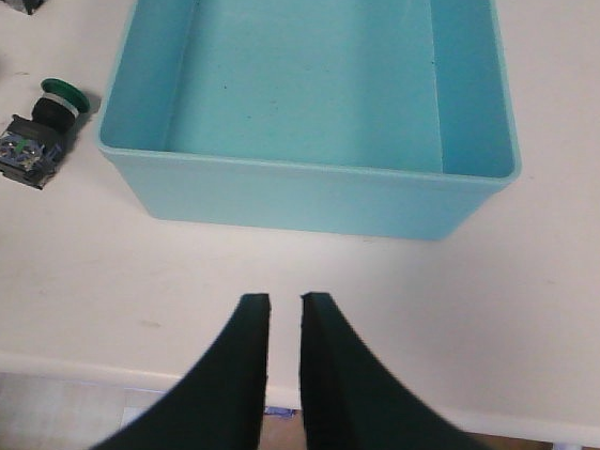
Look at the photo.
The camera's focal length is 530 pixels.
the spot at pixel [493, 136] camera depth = 319 mm
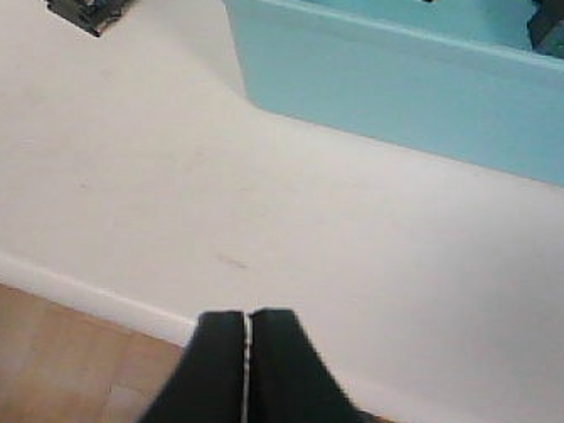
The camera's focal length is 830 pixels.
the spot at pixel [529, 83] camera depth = 296 mm
